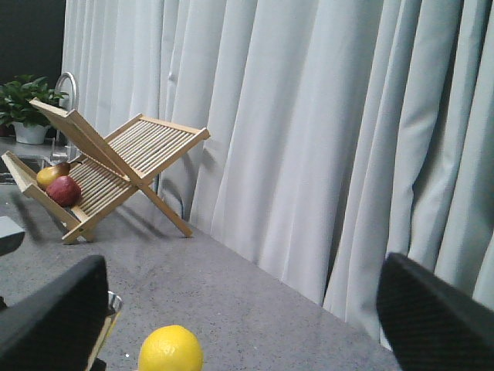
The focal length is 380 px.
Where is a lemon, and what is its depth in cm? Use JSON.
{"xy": [172, 348], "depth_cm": 37.2}
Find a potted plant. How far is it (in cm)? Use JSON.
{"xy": [32, 124], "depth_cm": 187.8}
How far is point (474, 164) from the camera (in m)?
0.488
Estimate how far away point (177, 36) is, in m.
1.099
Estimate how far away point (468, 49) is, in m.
0.502
